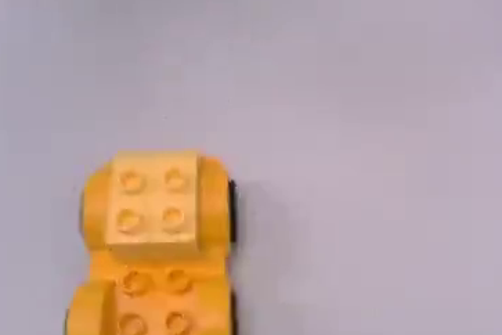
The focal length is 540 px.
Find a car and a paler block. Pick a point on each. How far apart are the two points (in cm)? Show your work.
Car: at (158, 328), depth ≈ 19.3 cm
Paler block: at (152, 222), depth ≈ 19.4 cm
Offset in the image plane ≈ 3.8 cm
Depth offset = 19.4 − 19.3 = 0.1 cm
Distance = √(offset in the image plane² + depth offset²) = √(3.8² + 0.1²) = 3.8 cm
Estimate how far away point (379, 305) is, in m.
0.23
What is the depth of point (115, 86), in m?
0.27
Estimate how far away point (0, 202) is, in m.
0.24
